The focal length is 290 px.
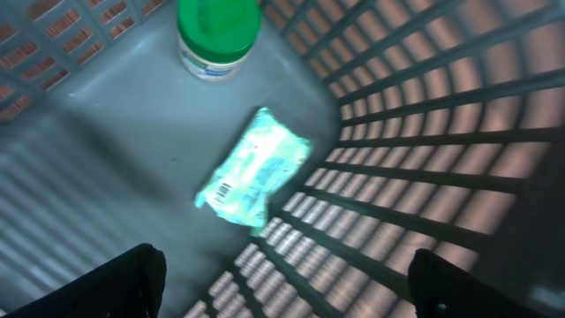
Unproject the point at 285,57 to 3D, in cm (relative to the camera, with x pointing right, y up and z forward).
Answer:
(0.3, 11.6, 32.6)

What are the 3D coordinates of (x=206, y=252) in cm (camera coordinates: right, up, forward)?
(-8.0, -9.6, 29.8)

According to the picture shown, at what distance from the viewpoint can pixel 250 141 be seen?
0.947 ft

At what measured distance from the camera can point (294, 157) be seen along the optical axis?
0.986ft

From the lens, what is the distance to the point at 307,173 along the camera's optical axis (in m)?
0.324

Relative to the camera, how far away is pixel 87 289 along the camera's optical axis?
6.4cm

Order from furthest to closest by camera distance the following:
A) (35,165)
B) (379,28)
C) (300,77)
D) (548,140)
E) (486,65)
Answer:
(300,77) → (35,165) → (379,28) → (486,65) → (548,140)

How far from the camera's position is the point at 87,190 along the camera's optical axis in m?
0.263

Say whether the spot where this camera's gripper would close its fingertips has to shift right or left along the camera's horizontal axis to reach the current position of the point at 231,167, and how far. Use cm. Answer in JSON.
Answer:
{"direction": "left", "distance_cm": 5.1}

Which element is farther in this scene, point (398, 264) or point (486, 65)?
point (486, 65)

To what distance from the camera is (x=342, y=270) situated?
0.182 m

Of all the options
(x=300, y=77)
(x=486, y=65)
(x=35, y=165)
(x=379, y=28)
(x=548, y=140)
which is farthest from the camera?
(x=300, y=77)

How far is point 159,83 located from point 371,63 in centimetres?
20.6

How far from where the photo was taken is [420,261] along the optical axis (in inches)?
3.47

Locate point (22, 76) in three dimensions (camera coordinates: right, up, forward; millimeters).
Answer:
(-194, 62, 211)

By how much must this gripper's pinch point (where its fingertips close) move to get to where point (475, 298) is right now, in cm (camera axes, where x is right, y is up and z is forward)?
(4.4, 0.2, -3.1)

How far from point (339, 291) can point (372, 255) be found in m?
0.029

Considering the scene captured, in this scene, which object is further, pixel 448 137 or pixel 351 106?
pixel 351 106

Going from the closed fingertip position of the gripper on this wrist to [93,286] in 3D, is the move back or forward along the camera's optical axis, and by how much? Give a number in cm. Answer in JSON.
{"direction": "back", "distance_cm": 3.0}

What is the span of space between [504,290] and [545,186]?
5.6 cm

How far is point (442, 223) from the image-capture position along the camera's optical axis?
15.6 cm

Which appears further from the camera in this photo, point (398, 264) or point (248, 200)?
point (248, 200)

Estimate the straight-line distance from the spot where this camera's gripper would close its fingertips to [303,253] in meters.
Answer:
0.136

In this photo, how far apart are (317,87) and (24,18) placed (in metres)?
0.255

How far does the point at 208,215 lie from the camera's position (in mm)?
300

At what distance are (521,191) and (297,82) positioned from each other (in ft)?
0.794
